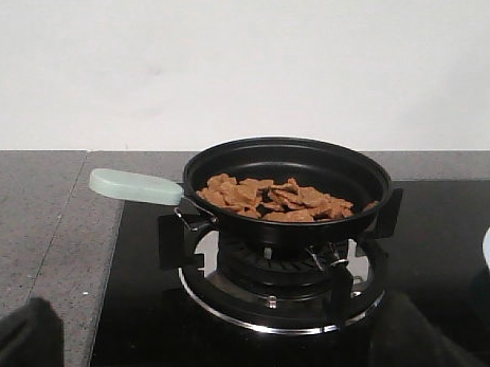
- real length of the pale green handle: 2.4 inches
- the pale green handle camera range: 12.9 inches
